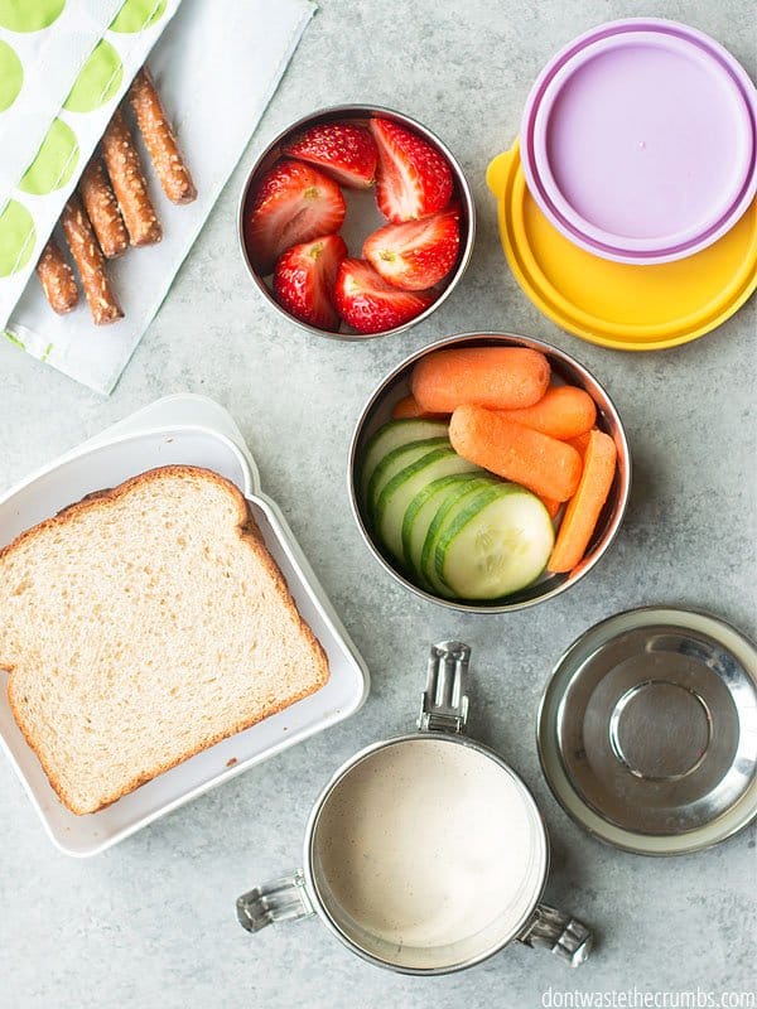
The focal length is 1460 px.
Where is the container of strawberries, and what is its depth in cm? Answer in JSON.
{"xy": [357, 221], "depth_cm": 58.7}
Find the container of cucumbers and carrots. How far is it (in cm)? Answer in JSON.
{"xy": [488, 472], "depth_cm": 56.1}
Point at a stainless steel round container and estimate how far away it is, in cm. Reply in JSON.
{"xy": [409, 954], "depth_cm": 56.6}
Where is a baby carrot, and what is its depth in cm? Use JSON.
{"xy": [584, 503], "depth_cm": 55.1}
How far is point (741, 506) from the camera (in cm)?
59.4
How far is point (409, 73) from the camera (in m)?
0.59
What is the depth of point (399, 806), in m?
0.58
